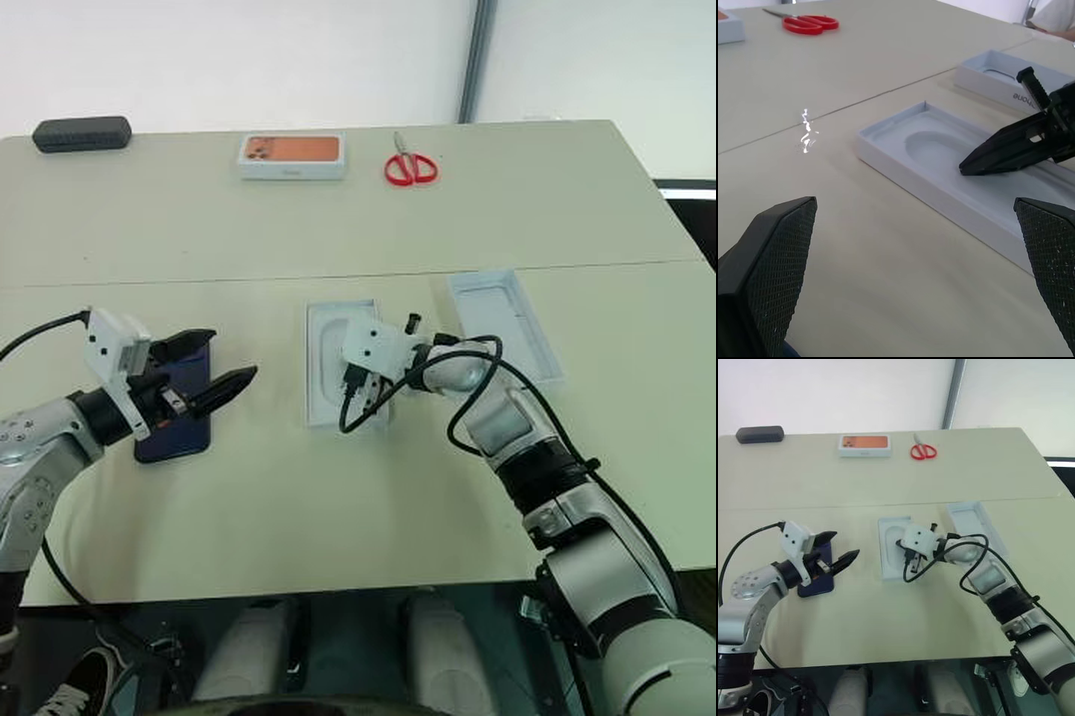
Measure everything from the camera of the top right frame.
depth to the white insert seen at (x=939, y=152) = 28 centimetres
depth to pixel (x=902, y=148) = 27 centimetres
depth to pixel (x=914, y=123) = 31 centimetres
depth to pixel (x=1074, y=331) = 7 centimetres
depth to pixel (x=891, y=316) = 16 centimetres
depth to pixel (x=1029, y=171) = 26 centimetres
